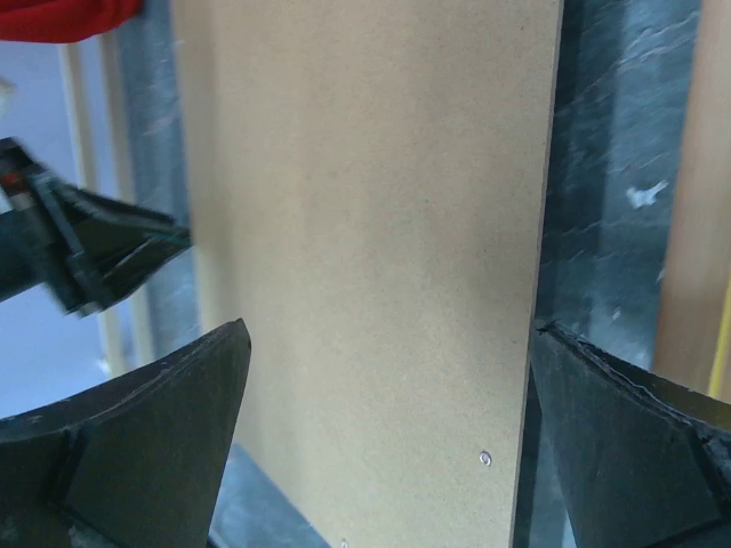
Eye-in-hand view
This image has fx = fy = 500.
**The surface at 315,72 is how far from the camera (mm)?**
245 millimeters.

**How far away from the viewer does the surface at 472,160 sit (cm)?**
18.3 centimeters.

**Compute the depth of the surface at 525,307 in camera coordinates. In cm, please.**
17.4 centimeters.

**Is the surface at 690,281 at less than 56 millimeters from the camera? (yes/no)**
No.

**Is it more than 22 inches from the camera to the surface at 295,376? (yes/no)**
No.

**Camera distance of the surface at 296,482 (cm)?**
32.9 centimeters.

